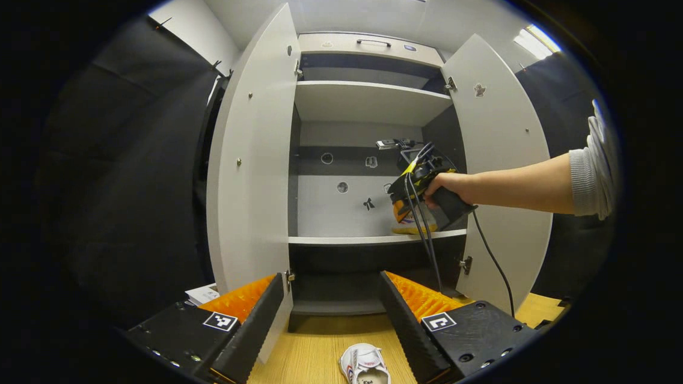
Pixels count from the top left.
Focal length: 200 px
1. Which object, the shoe cabinet @ <368, 103> or point <228, 169>, has more distance to the camera?
The shoe cabinet @ <368, 103>
2. Length of the straight line joining point <249, 145> and point <228, 169> (cm)? Round it.
6cm
3. What's the distance to point <351, 298> from the camera position (cm)? Round it.
43cm
4. which is nearer, point <383, 79> or point <470, 82>
Point <470, 82>
